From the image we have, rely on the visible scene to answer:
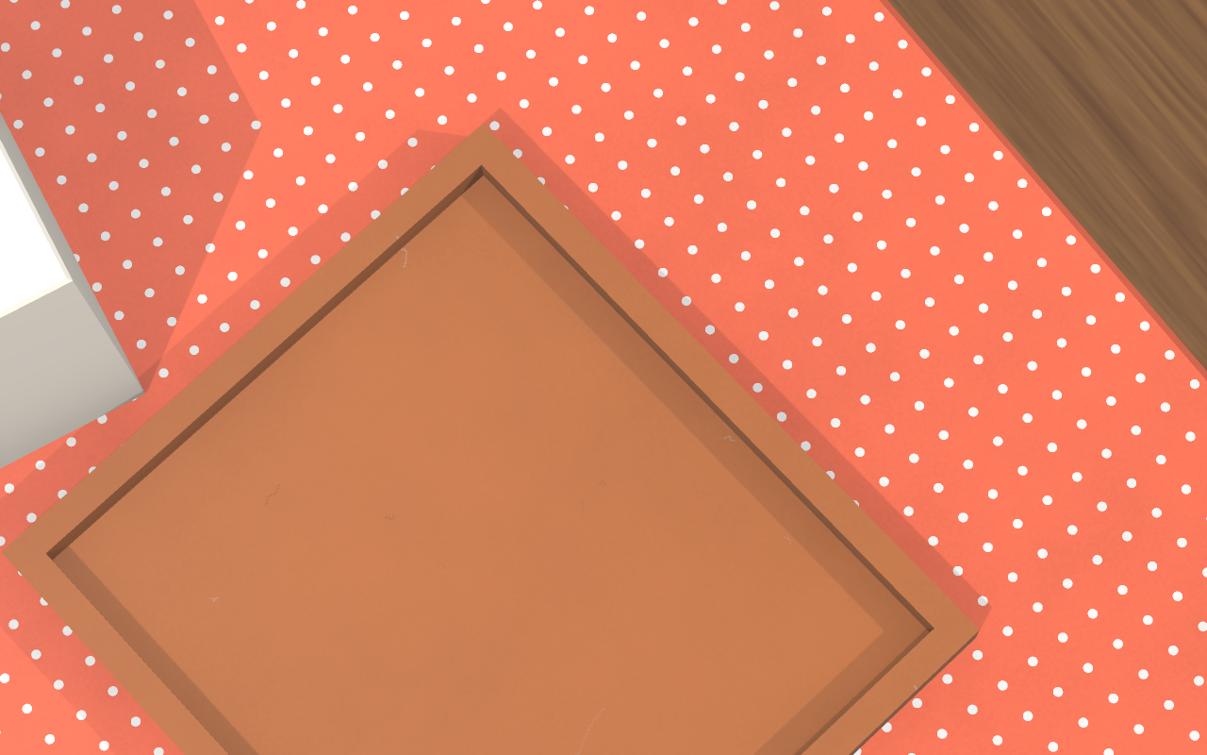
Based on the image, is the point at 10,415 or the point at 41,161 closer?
the point at 10,415

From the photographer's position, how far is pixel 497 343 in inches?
27.31

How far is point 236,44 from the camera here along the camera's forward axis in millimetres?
715

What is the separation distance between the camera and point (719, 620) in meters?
0.678

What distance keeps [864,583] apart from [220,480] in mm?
136

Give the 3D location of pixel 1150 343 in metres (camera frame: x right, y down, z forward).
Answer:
(0.115, -0.007, 0.694)

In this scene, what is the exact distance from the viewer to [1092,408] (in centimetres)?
69.1

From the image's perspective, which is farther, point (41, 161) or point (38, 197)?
point (41, 161)

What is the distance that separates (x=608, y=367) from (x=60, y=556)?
12.1 centimetres

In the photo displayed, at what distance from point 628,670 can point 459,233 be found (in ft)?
0.329

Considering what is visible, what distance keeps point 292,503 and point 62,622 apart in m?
0.054

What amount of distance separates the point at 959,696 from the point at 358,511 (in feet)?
0.427

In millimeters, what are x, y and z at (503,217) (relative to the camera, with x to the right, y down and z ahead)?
(-21, -34, 701)

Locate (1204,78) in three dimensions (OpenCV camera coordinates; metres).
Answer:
(0.248, -0.123, 1.358)

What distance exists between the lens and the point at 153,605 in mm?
681

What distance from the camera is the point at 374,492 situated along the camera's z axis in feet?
2.252

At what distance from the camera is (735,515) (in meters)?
0.683

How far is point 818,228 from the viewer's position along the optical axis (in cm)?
70.2

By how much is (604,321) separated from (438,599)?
0.069 m

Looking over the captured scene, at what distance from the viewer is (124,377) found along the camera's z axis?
26.70 inches
